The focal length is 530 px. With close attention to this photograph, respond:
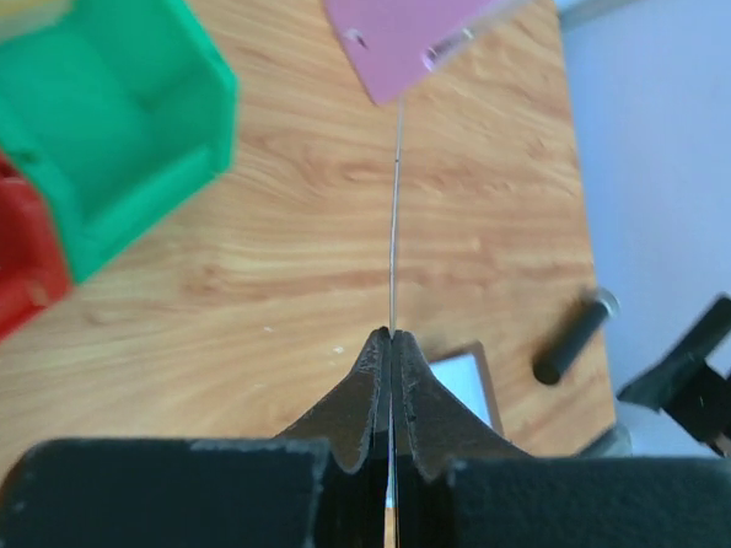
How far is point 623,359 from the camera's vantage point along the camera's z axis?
0.858m

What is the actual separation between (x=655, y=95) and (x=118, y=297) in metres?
0.838

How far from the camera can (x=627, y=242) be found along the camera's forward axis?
2.794ft

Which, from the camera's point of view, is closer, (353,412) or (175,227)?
(353,412)

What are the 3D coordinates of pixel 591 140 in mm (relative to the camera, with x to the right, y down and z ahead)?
(386, -228, 885)

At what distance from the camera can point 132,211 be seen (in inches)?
10.96

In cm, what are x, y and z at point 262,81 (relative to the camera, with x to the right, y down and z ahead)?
(-7.8, -14.6, 40.7)

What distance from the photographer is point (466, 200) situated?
0.593 meters

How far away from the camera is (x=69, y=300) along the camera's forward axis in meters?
0.294

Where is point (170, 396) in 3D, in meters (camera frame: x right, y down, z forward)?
(-0.118, 0.074, 0.327)

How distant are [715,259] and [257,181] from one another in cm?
71.3

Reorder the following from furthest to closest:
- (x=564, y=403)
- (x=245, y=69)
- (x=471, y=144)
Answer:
1. (x=564, y=403)
2. (x=471, y=144)
3. (x=245, y=69)

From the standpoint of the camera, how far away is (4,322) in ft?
0.782

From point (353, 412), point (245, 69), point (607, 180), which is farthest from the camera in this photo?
point (607, 180)

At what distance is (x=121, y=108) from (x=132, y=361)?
0.150m

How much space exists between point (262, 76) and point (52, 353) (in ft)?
0.795

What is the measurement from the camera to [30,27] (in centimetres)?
28.5

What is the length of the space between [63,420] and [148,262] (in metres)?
0.098

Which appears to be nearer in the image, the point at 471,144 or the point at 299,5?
the point at 299,5

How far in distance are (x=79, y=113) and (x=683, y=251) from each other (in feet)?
2.688

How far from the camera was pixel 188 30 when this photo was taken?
27.6cm

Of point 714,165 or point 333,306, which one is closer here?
point 333,306

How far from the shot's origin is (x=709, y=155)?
766 millimetres
